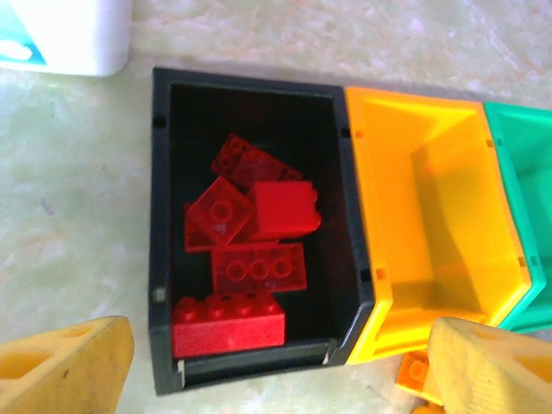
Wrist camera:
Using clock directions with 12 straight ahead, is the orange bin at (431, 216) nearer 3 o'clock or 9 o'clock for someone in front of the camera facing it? 9 o'clock
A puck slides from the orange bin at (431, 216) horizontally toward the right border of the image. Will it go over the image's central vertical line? No
